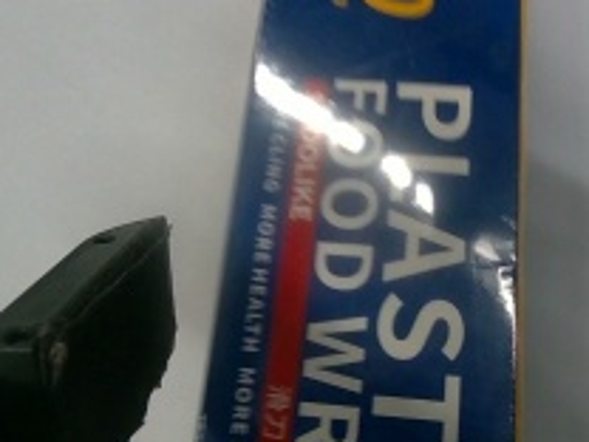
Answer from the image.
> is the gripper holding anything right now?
no, the dark finger in view doesn't appear to be holding anything.
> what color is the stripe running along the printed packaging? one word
red
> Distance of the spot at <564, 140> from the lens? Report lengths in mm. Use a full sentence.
The spot at <564, 140> lies at roughly 163 millimetres from the camera.
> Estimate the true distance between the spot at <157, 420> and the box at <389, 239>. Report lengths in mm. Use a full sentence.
The spot at <157, 420> and the box at <389, 239> sit about 86 millimetres from each other.
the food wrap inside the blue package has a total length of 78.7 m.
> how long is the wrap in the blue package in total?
the wrap is 78.7 m long in total.
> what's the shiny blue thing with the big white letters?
it's a box of plastic food wrap.
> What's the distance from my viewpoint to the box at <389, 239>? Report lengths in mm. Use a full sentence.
Along the camera's viewing axis, the box at <389, 239> is 106 millimetres out.
